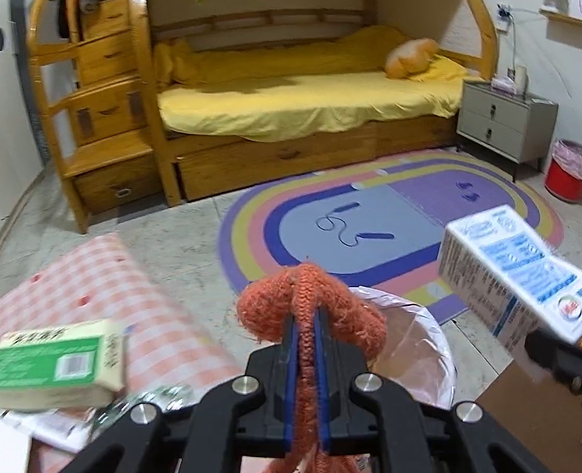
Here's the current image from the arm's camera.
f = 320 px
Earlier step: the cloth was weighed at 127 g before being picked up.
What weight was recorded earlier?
127 g
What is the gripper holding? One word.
Cloth
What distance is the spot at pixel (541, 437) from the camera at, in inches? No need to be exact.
10 in.
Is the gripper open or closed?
The gripper is closed, with its jaws together.
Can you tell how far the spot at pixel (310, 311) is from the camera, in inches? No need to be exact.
4 in.
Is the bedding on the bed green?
No, the bedding on the bed is yellow.
